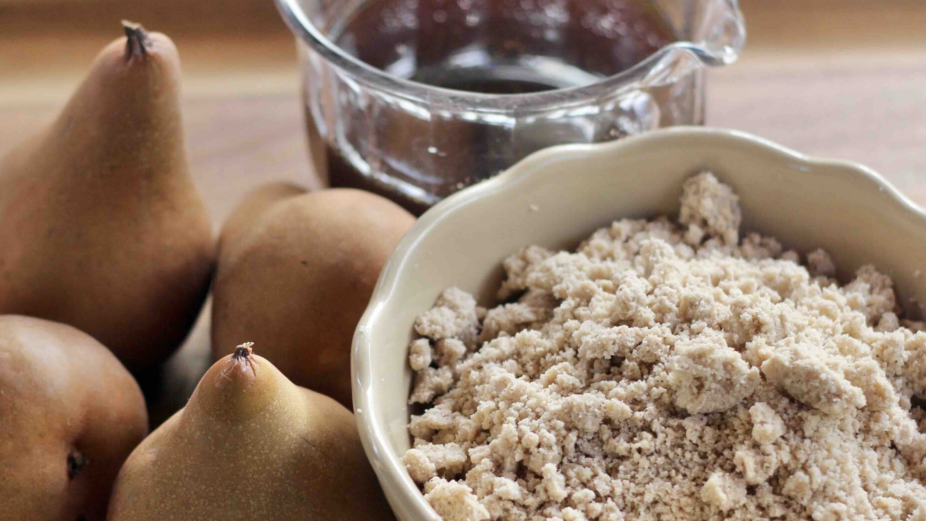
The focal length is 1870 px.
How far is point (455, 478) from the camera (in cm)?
46.0
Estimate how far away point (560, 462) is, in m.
0.45
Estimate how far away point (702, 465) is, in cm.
45.1
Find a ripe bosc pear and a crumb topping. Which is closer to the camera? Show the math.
Ripe bosc pear: at (103, 210), depth: about 53.1 cm
Crumb topping: at (694, 421), depth: about 45.3 cm
Comparison: 45.3 < 53.1
Closer to the camera: crumb topping
